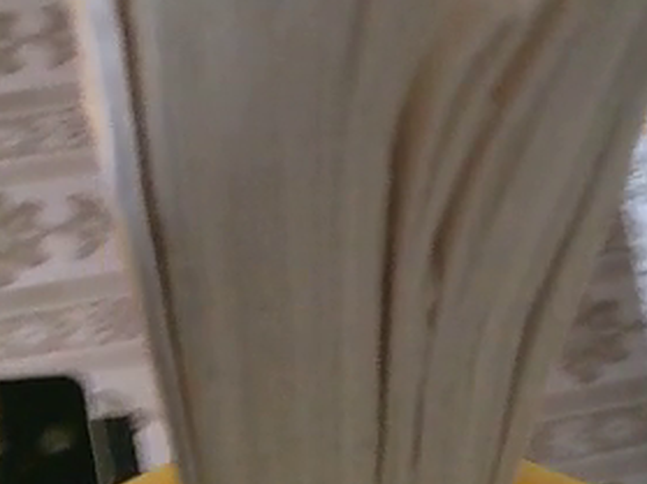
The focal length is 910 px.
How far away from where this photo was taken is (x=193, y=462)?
52 mm

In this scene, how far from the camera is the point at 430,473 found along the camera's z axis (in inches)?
2.12

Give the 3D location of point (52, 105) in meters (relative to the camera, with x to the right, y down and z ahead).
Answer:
(-0.197, -0.100, 0.653)

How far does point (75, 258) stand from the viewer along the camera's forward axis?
651mm

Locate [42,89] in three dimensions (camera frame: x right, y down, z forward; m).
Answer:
(-0.204, -0.112, 0.652)

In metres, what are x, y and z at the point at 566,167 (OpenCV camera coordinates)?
(0.013, -0.004, 0.048)

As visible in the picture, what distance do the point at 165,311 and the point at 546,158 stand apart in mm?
22

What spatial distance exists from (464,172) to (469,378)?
0.012 metres

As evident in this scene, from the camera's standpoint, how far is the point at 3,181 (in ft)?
2.128

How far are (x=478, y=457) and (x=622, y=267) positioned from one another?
65.8cm

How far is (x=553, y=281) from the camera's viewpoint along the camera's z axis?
0.168 ft

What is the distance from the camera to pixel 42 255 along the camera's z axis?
2.132 feet

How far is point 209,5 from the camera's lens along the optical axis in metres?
0.042

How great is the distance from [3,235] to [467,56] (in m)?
0.647

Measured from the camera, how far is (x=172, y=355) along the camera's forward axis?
0.163ft

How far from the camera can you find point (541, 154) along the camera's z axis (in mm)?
47
